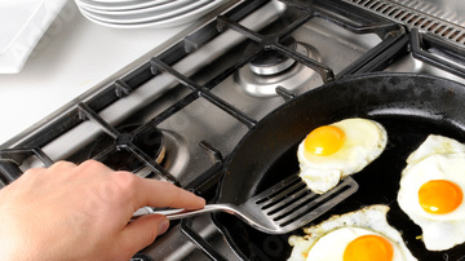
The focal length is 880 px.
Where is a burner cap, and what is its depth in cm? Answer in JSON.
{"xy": [125, 151], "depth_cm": 79.1}
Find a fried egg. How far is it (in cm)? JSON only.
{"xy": [350, 253], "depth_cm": 68.0}
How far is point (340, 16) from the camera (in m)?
0.86
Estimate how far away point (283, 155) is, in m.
0.76
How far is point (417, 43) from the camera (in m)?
0.79
